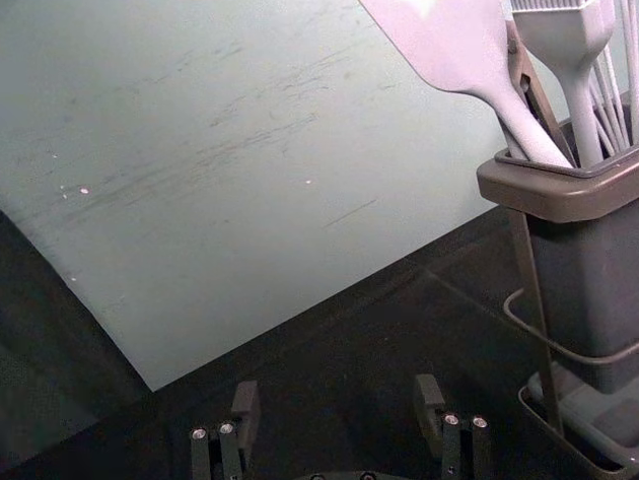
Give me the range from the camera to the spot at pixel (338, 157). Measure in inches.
28.5 in
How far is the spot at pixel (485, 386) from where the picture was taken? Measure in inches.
12.7 in
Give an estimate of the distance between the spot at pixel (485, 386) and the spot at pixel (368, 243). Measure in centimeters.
49.1 cm
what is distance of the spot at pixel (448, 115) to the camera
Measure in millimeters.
766 mm
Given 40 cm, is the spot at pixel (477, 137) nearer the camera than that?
no
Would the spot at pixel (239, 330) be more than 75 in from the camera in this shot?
no
